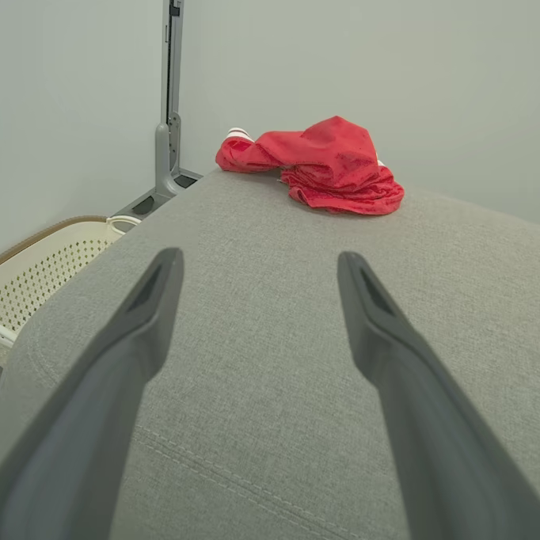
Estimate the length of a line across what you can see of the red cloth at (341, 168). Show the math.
Physical size ≈ 19.2 cm
Endpoints: (262, 135), (403, 195)
Size in pixels = √((403 - 262)² + (195 - 135)²) = 153 px
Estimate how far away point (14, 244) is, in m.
0.653
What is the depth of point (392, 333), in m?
0.076
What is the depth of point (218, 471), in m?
0.240
